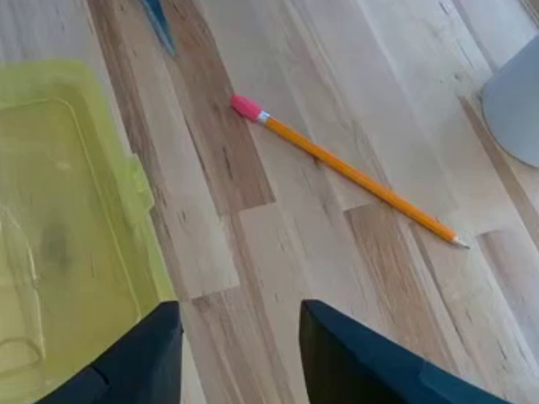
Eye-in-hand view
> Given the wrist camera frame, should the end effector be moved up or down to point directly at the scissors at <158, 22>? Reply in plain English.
Shift up.
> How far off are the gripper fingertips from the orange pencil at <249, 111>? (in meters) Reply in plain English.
0.285 metres from the fingertips.
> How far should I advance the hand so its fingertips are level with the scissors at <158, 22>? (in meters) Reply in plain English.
Close to 0.334 metres.
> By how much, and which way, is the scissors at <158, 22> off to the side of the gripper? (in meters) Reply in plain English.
0.046 metres left or so.
